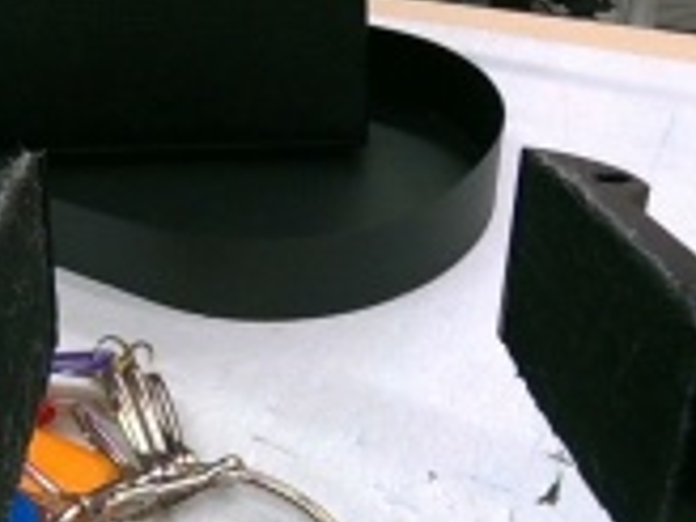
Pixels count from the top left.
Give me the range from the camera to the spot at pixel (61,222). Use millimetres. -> 283
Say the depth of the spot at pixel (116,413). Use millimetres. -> 230
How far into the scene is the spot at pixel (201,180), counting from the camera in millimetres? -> 342
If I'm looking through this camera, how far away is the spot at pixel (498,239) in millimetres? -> 311
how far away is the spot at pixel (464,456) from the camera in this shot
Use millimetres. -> 236
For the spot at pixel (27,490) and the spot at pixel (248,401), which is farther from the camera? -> spot at pixel (248,401)
